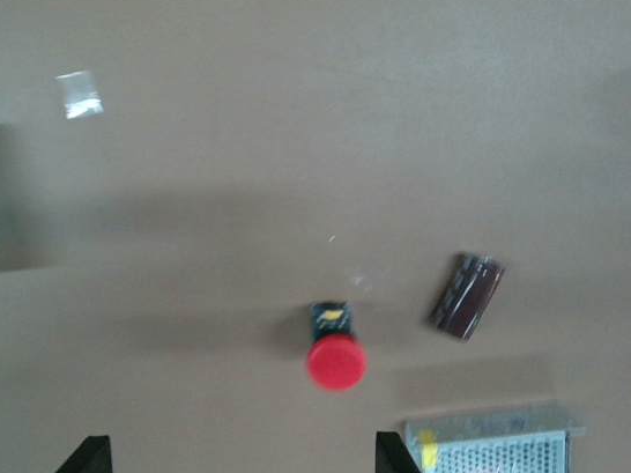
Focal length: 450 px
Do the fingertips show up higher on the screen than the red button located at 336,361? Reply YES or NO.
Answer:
NO
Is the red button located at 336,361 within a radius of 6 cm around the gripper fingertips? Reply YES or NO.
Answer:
NO
